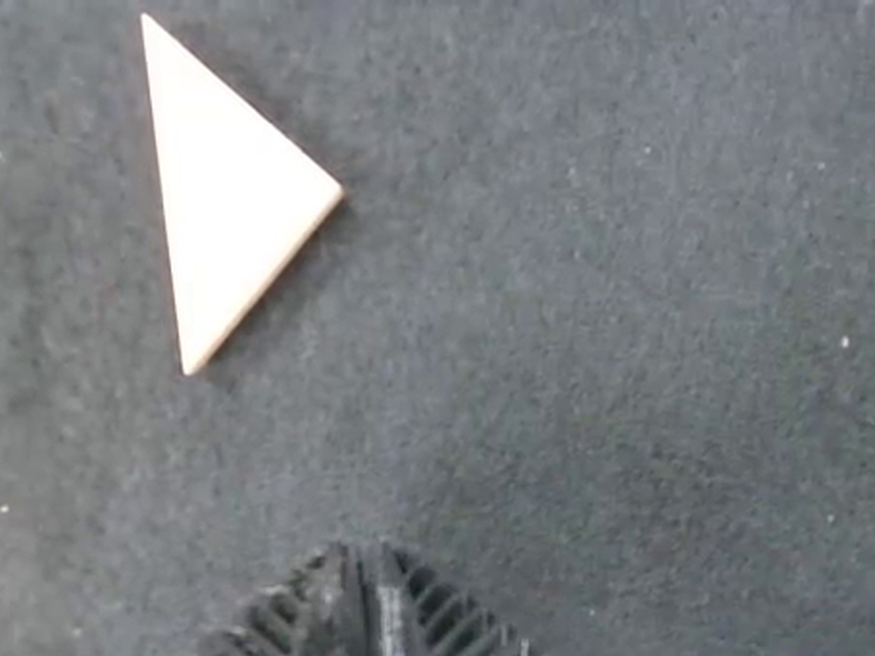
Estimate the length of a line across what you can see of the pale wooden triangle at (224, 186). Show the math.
Actual span ≈ 2.3 cm
Endpoints: (162, 194), (327, 175)
Span in the image = √((327 − 162)² + (194 − 175)²) = 166 px
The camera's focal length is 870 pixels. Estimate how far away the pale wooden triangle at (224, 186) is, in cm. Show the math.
Depth = focal length × actual span / span in the image = 870 × 2.3 / 166 = 12.1 cm
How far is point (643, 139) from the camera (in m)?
0.13
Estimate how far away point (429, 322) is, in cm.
13.2
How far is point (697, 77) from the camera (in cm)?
12.8
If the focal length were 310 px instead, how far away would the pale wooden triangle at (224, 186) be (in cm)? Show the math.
Depth = focal length × actual span / span in the image = 310 × 2.3 / 166 = 4.3 cm
